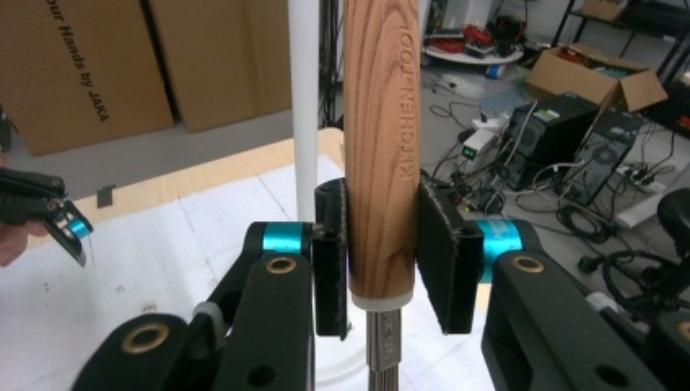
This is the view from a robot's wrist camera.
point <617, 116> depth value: 1516 mm
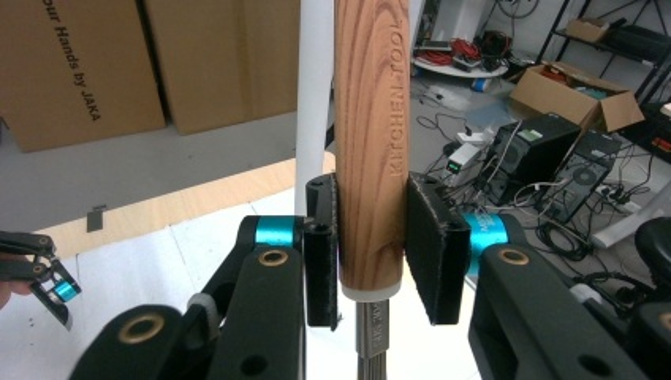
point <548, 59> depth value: 2757 mm
